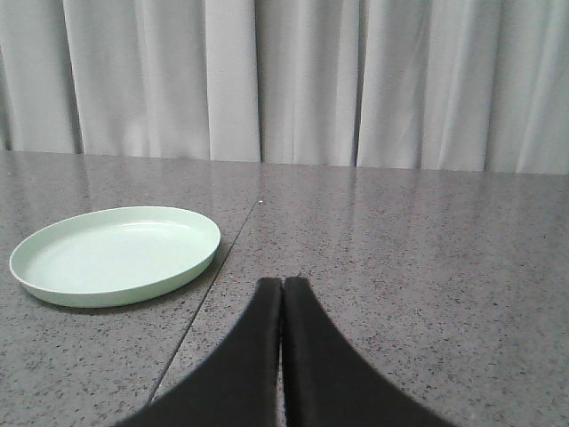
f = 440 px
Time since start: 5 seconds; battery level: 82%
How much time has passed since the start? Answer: 5 seconds
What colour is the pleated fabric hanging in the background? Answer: White
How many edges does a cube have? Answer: 12 edges
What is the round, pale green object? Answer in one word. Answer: Plate
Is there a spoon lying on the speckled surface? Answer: No, there isn't
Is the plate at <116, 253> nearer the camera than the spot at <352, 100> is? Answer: Yes
